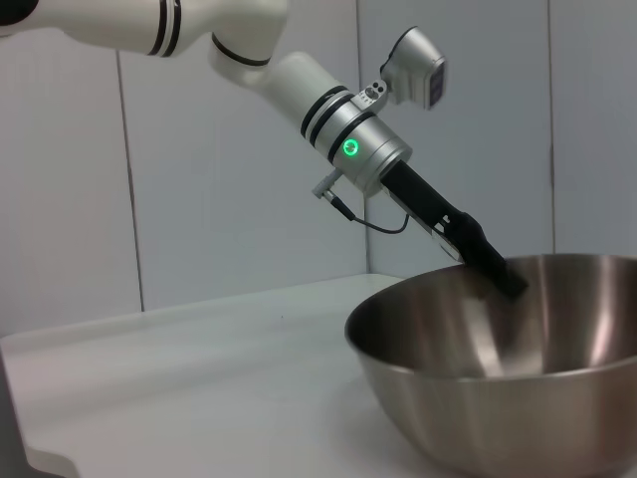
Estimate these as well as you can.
### Find the distance between the surface at (78,297) and the camera. Tell me briefly.
33.2 in from the camera.

### Between the bowl near (498,350) and the surface at (283,333), what's the distance? Tell me briefly.
I'd say 11.9 in.

### distance from the surface at (540,307) to the surface at (239,156)? Tell me briefly.
About 22.8 in, straight-line.

